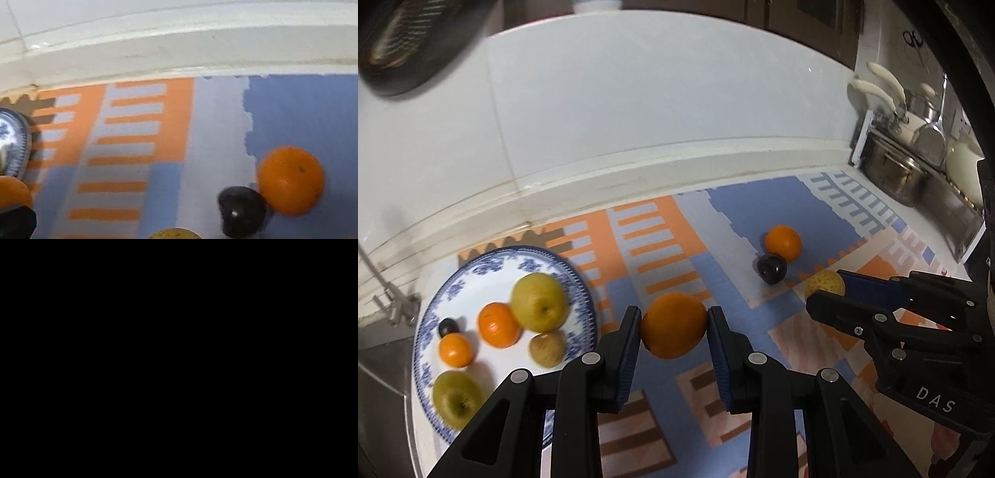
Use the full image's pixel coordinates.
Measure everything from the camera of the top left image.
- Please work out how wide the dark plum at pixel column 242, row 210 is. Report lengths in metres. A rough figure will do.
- About 0.03 meters
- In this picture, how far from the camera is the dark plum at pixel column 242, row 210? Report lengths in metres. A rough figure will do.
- About 0.18 meters
